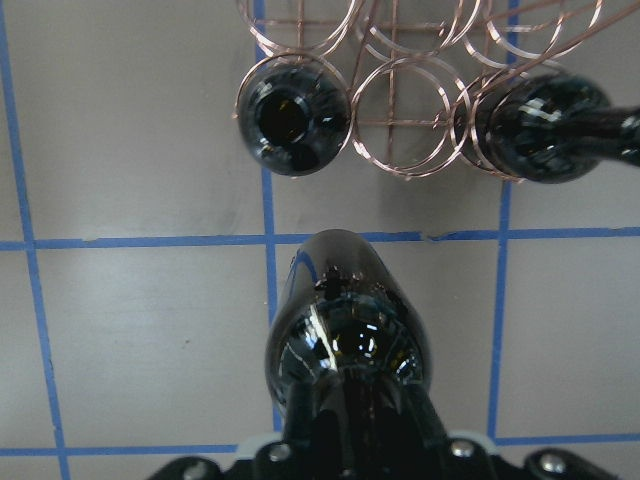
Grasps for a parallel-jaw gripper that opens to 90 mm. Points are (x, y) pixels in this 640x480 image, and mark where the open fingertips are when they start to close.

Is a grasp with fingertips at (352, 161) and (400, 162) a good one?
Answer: No

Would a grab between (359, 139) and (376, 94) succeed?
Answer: No

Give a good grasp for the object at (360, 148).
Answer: [[364, 178], [383, 140]]

